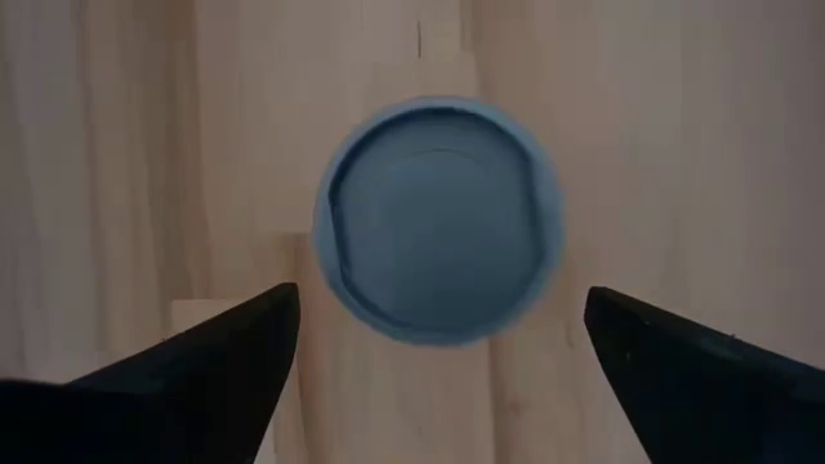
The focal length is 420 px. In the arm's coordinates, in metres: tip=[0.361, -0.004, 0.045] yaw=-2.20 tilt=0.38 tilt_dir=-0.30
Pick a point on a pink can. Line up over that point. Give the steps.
Pink can: at (440, 221)
Spot straight below the gripper: (454, 305)
Error right in the image ~ -0.003 m
Error up in the image ~ 0.023 m
Image right, in the arm's axes = (cos(yaw), sin(yaw)) = (cos(-2.20), sin(-2.20)) = (-0.589, -0.808)
Image up, in the arm's axes = (-sin(yaw), cos(yaw)) = (0.808, -0.589)
Move = error right * image right + error up * image up = -0.003 * (-0.589, -0.808) + 0.023 * (0.808, -0.589) = (0.020, -0.011) m
Goal = tip + move = (0.361, -0.004) + (0.020, -0.011) = (0.381, -0.015) m
Length of the move = sqrt(0.020**2 + (-0.011)**2) = 0.023 m
Already lined up (within 0.02 m)? 0.023 >= 0.02, so no
